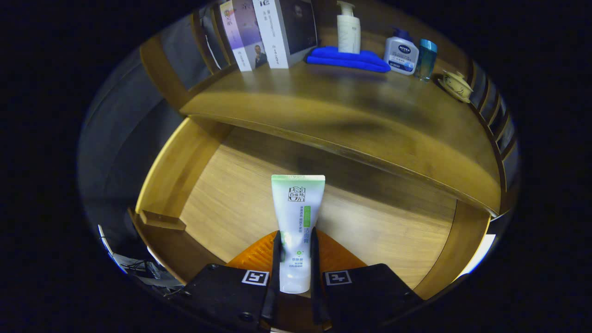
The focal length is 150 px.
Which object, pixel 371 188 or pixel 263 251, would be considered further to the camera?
pixel 371 188

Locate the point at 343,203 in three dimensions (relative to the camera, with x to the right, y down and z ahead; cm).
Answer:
(5.8, 4.8, 19.5)

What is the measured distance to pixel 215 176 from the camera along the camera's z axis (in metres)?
0.237

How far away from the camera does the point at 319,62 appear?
0.169 m

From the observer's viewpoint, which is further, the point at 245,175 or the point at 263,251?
the point at 245,175

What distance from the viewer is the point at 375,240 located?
0.167 metres

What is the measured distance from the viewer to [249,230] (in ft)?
0.634

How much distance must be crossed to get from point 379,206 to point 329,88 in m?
0.182

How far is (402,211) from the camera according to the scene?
0.175 metres

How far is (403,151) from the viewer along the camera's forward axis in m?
0.096

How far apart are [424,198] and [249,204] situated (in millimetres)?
272

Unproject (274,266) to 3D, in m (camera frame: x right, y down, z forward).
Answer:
(-0.015, 0.064, 0.073)

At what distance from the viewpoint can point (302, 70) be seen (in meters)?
0.167

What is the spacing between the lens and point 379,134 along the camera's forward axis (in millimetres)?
105

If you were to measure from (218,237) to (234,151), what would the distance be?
6.81 inches

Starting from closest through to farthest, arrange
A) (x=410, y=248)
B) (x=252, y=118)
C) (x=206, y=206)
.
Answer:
(x=252, y=118) < (x=410, y=248) < (x=206, y=206)

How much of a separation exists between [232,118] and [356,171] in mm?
180

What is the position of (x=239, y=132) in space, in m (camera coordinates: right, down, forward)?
(-0.120, -0.091, 0.272)

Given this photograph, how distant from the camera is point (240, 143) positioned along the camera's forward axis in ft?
0.854

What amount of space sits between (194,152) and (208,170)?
0.048 m

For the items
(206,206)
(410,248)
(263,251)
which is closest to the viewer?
(263,251)

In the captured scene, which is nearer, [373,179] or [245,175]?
[373,179]

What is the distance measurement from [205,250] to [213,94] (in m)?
0.273
